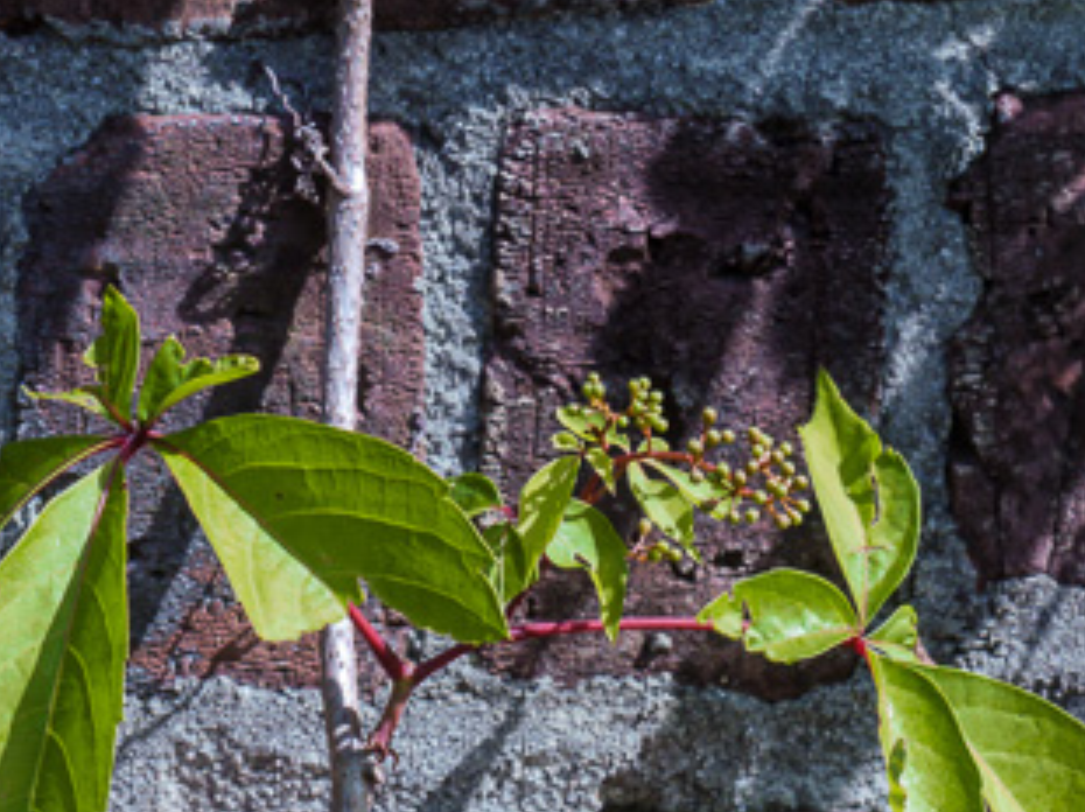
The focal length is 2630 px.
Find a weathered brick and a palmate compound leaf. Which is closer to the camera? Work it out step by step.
Weathered brick: at (687, 320), depth ≈ 49.8 cm
Palmate compound leaf: at (22, 740), depth ≈ 37.7 cm
Depths: 37.7 < 49.8
Answer: palmate compound leaf
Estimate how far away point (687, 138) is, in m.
0.496
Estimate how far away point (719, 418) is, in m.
0.501
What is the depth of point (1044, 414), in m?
0.506
